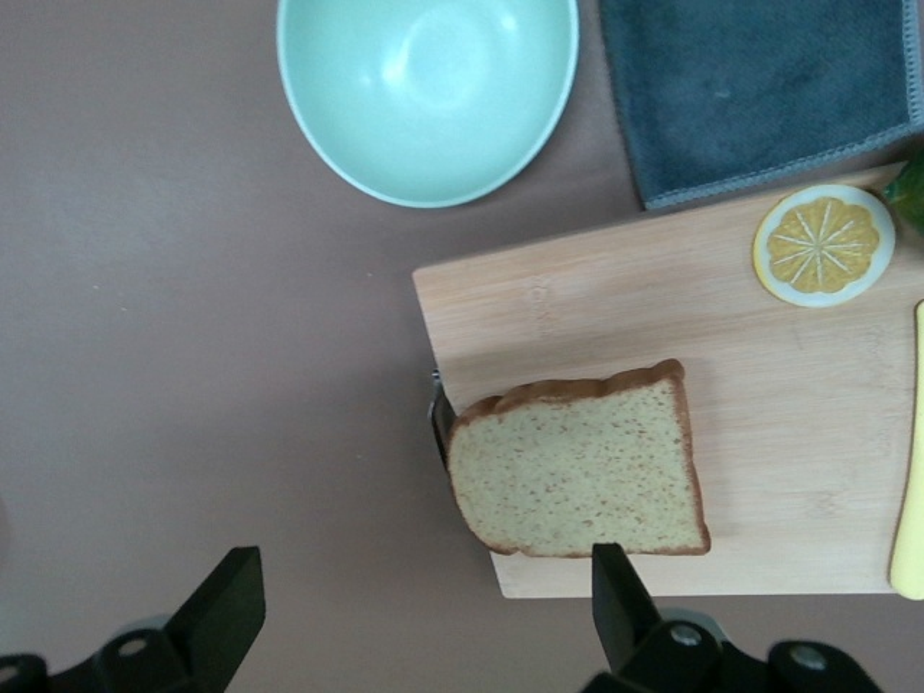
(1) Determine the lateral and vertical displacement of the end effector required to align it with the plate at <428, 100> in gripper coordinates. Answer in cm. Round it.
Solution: Left: 1 cm; up: 17 cm
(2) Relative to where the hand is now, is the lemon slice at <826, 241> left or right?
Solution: Right
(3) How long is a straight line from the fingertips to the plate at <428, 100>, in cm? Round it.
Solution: 22 cm
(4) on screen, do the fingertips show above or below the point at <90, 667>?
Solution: Above
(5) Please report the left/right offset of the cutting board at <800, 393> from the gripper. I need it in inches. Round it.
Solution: Right: 7 in
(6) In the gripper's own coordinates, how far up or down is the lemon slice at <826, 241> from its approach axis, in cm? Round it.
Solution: Up: 10 cm
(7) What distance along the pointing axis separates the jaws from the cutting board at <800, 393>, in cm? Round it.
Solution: 13 cm
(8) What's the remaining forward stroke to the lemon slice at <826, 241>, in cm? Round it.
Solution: 11 cm
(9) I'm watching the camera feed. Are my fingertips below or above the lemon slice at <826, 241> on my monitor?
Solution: Below
